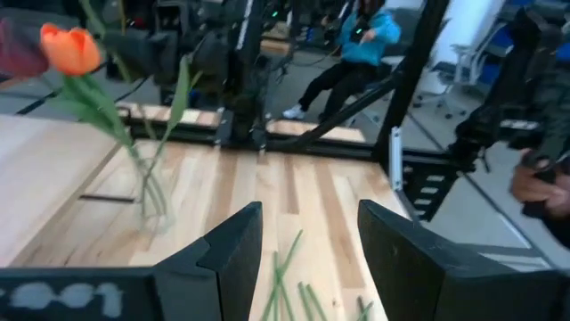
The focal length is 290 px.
tool tip to the vase (millimeters): 435
gap fingertips the maroon tulip (millimeters): 286
